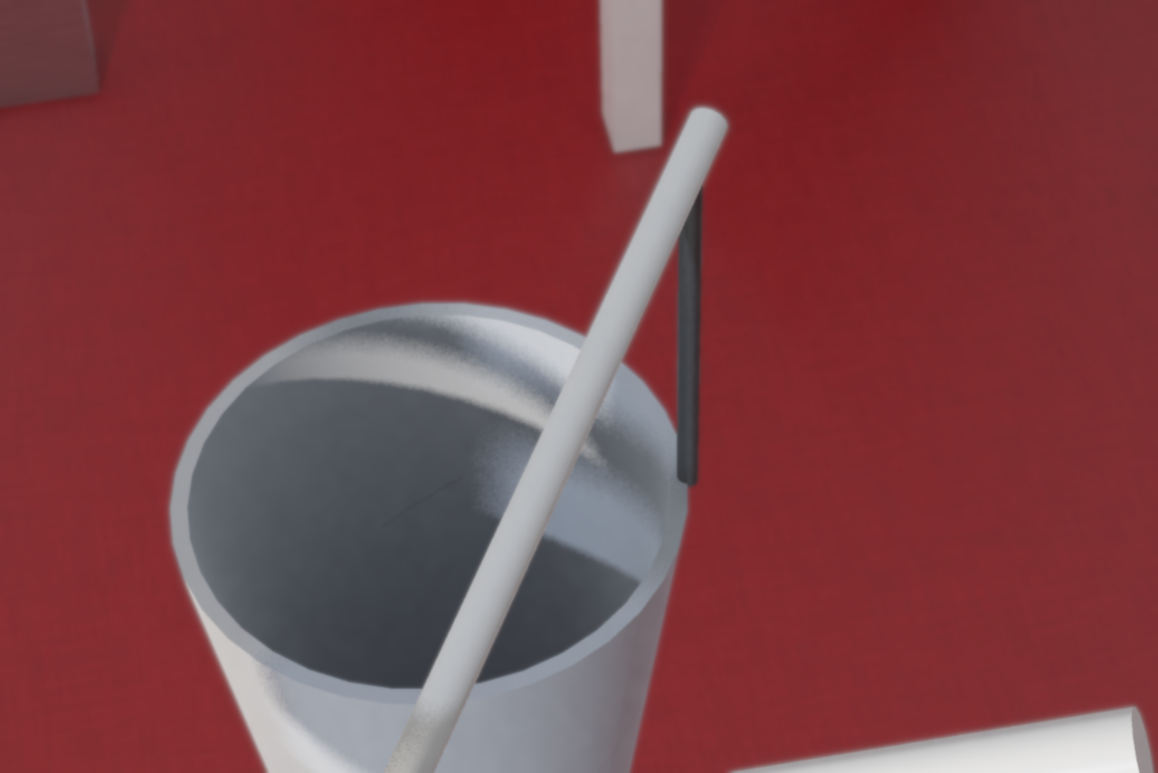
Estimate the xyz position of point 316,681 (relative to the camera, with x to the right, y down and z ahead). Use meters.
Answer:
(-0.043, 0.048, 0.472)

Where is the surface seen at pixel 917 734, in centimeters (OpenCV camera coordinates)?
(21.9, 22.5, 186.9)

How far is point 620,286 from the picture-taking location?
42.7 cm

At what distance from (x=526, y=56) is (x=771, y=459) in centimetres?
45.9

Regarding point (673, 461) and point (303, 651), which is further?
point (303, 651)

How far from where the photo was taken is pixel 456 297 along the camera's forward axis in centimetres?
213.6

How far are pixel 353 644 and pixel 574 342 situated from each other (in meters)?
0.089

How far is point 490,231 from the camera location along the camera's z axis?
7.153 feet

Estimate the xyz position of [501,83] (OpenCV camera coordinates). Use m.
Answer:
(-0.061, -0.240, 2.289)

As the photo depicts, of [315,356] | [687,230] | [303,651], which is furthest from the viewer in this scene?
[303,651]

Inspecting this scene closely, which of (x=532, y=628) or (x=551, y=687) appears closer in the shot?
(x=551, y=687)

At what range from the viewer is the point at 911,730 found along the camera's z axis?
187.1cm

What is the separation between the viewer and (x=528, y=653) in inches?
22.77

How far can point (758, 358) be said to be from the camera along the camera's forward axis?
2.089 metres

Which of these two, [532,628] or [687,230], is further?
[532,628]

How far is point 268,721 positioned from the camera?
498 millimetres

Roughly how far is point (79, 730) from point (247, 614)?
1392 millimetres

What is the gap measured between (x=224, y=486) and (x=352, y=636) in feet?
0.211

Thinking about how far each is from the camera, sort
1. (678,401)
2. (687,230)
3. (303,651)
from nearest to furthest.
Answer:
(687,230) → (678,401) → (303,651)

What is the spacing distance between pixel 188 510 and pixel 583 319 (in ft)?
5.326

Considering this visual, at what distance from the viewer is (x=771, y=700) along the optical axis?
6.200ft

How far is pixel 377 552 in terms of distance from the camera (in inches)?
22.06

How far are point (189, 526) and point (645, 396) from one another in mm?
83
